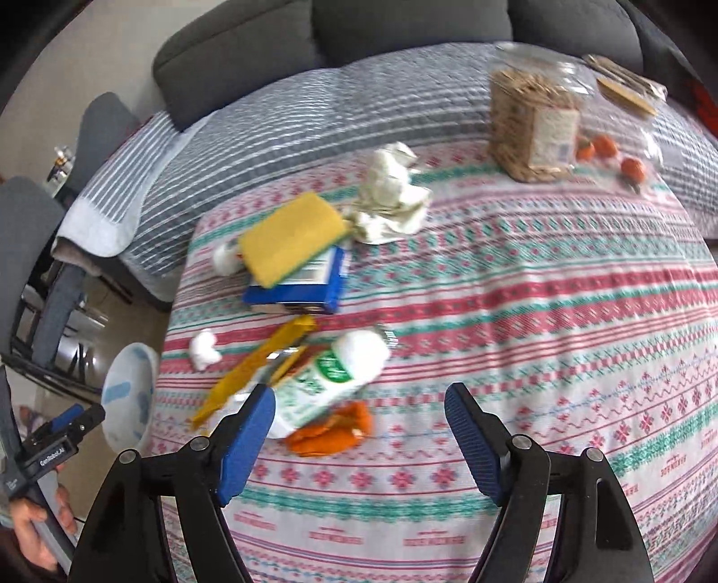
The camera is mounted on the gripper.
Prompt: quick check: the blue carton at x=314, y=292 or point x=403, y=413 closer to cam?
Response: point x=403, y=413

Prompt: How far is the crumpled napkin at x=391, y=197 from me, looking through this camera? (in cm) Roughly is fine. Number only.
Response: 22

Prompt: In the actual world, the yellow sponge at x=292, y=238 is how far from point x=403, y=413? (in cm) Roughly is fine. Number only.
Response: 16

Prompt: In this picture, how far from the camera is the small white wad at x=204, y=350? (in cm) Roughly is fine. Number only.
Response: 24

